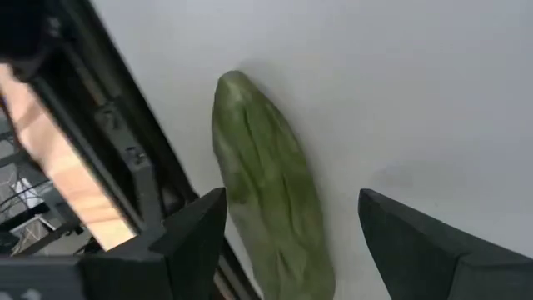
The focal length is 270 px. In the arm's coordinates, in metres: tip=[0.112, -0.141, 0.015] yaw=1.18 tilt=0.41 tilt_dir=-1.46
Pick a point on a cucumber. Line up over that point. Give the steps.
Cucumber: at (266, 192)
Going straight down, the gripper lands at: (300, 184)
Offset right in the image ≈ -0.013 m
Offset up in the image ≈ -0.003 m
Image right, in the arm's axes = (cos(yaw), sin(yaw)) = (cos(1.18), sin(1.18)) = (0.381, 0.925)
Image up, in the arm's axes = (-sin(yaw), cos(yaw)) = (-0.925, 0.381)
Move = offset right × image right + offset up × image up = -0.013 × (0.381, 0.925) + (-0.003) × (-0.925, 0.381) = (-0.002, -0.013) m
Target = tip + move = (0.112, -0.141) + (-0.002, -0.013) = (0.110, -0.154) m
Distance to move = √((-0.002)² + (-0.013)²) = 0.013 m
Lined up before the move (within 0.02 m)? 0.013 < 0.02, so yes
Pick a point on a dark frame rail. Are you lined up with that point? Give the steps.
Dark frame rail: at (125, 150)
Going straight down, the gripper lands at: (300, 184)
Offset right in the image ≈ -0.103 m
Offset up in the image ≈ -0.005 m (measured parallel to the ground, though from here the point appears above the landing spot)
Image right, in the arm's axes = (cos(yaw), sin(yaw)) = (cos(1.18), sin(1.18)) = (0.381, 0.925)
Image up, in the arm's axes = (-sin(yaw), cos(yaw)) = (-0.925, 0.381)
Move = offset right × image right + offset up × image up = -0.103 × (0.381, 0.925) + (-0.005) × (-0.925, 0.381) = (-0.035, -0.097) m
Target = tip + move = (0.112, -0.141) + (-0.035, -0.097) = (0.077, -0.238) m
Distance to move = √((-0.035)² + (-0.097)²) = 0.103 m
Lined up (within 0.02 m)? 0.103 ≥ 0.02, so no
